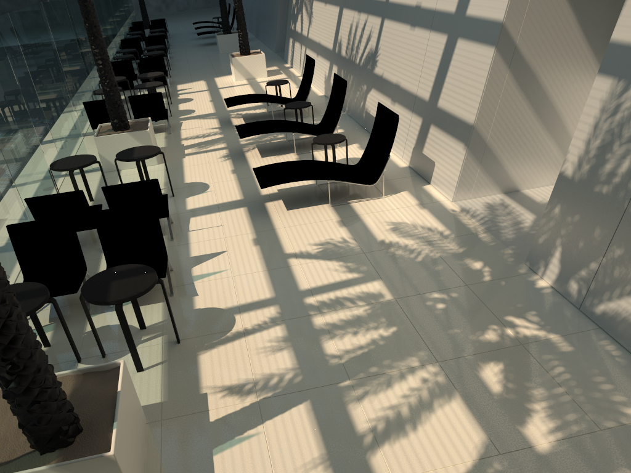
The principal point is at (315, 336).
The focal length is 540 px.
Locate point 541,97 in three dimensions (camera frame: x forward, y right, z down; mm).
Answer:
(7117, 2992, -3165)

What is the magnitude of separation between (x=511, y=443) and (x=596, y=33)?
5.81 meters

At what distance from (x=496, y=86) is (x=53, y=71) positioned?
23.9 feet

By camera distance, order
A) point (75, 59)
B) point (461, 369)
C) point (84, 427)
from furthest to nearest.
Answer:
1. point (75, 59)
2. point (461, 369)
3. point (84, 427)

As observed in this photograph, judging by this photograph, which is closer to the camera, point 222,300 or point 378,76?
point 222,300

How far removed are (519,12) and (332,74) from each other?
296 inches

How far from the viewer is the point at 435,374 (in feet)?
15.4

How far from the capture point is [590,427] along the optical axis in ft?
13.4

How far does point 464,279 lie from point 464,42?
3.67 meters

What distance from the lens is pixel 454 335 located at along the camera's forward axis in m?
5.14

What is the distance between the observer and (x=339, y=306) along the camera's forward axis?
5715mm

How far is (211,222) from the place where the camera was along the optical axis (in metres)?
7.81

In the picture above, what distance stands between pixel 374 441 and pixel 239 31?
15.8 meters

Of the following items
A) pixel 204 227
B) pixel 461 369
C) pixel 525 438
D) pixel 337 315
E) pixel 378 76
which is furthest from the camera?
pixel 378 76

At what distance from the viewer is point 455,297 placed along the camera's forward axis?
18.6 feet

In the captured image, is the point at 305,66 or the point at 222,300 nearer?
the point at 222,300

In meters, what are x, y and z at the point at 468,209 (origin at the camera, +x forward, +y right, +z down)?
(7.47, 2.13, -1.77)

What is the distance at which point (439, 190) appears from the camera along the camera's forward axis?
8050mm

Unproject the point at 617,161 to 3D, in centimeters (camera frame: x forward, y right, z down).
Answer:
(483, 272, -157)

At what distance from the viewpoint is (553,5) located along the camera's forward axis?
650cm

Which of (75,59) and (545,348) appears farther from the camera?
(75,59)

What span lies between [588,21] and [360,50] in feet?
18.4

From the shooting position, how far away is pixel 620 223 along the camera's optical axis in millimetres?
4817
